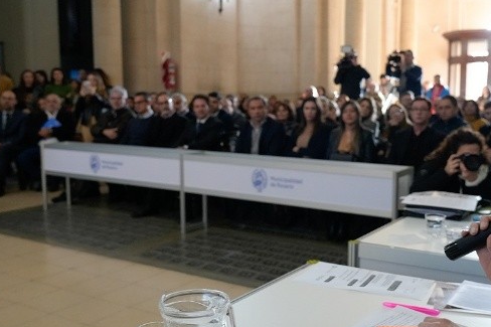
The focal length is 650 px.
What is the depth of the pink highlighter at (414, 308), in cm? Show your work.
Edge pixels: (383, 302), (439, 313)
True span: about 15.9 cm
Span in the image = sqrt((439 - 383)^2 + (313 - 302)^2) = 57 px
Distance from the camera = focal length * true span / span in the image = 650 * 15.9 / 57 = 181.3 cm
